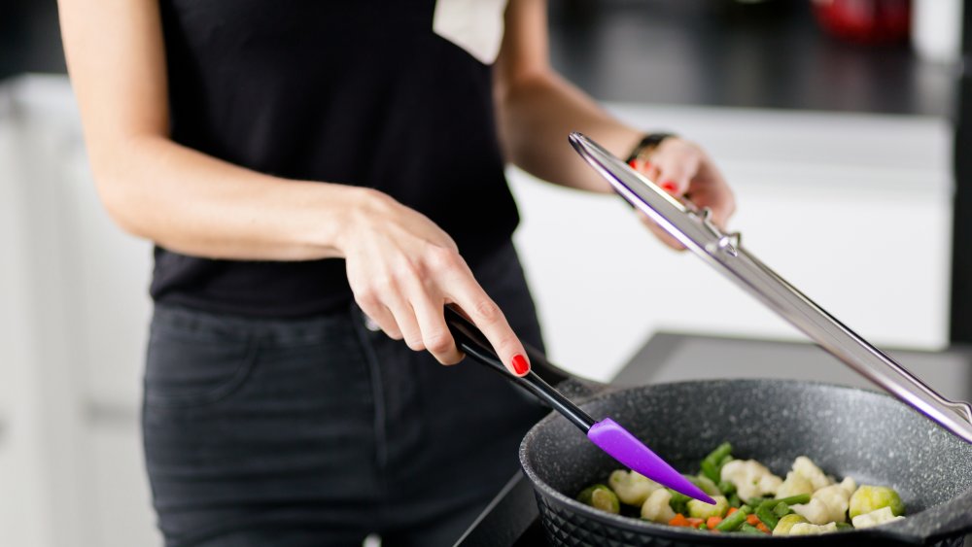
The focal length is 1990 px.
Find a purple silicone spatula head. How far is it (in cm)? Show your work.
Pixel: (642, 458)
Opposite edges: (592, 426), (713, 503)
Span in pixels = sqrt((713 - 592)^2 + (503 - 426)^2) = 143 px
True span ≈ 10.3 cm
Distance = focal length * true span / span in pixels = 1990 * 10.3 / 143 = 143.3 cm
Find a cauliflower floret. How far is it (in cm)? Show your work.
Pixel: (828, 503)
Opposite edges: (806, 517), (856, 486)
Span in pixels = sqrt((856 - 806)^2 + (517 - 486)^2) = 59 px
True span ≈ 4.3 cm
Distance = focal length * true span / span in pixels = 1990 * 4.3 / 59 = 145.0 cm
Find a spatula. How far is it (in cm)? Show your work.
Pixel: (573, 413)
Opposite edges: (445, 320), (713, 502)
Span in pixels = sqrt((713 - 445)^2 + (502 - 320)^2) = 324 px
True span ≈ 23.2 cm
Distance = focal length * true span / span in pixels = 1990 * 23.2 / 324 = 142.5 cm
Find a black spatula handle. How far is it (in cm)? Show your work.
Pixel: (525, 382)
Opposite edges: (445, 318), (593, 425)
Span in pixels = sqrt((593 - 445)^2 + (425 - 318)^2) = 183 px
True span ≈ 13.2 cm
Distance = focal length * true span / span in pixels = 1990 * 13.2 / 183 = 143.5 cm
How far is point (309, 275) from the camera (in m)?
1.88
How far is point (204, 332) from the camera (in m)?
1.90
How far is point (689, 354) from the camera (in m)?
1.99
